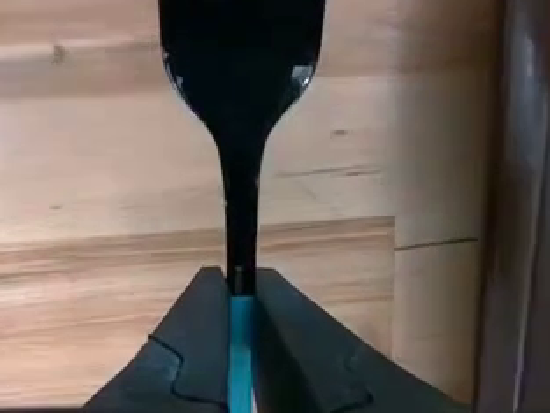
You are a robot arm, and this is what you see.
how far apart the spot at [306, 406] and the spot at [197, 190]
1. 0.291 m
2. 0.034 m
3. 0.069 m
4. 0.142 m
3
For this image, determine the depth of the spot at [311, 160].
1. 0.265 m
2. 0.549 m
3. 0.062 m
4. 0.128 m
4
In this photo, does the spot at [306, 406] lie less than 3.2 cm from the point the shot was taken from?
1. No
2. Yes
1
